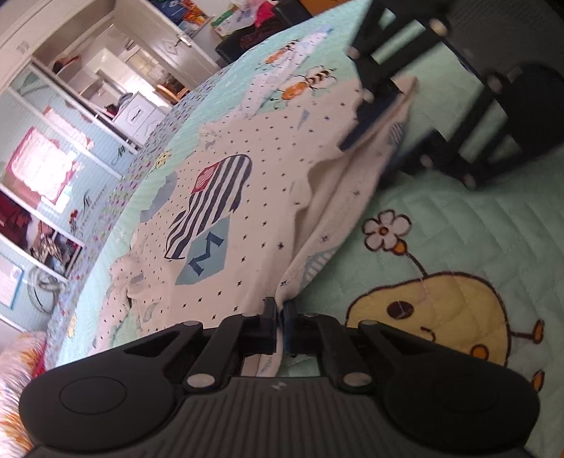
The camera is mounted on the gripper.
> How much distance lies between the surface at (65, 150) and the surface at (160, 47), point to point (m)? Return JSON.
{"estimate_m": 1.660}
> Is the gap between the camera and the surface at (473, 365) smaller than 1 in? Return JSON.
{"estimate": false}
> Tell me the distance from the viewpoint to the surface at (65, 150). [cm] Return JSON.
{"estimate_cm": 164.7}
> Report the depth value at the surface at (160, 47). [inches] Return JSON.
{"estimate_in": 91.8}
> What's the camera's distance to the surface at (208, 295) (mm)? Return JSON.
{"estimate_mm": 221}
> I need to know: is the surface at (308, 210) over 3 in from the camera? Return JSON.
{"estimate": true}
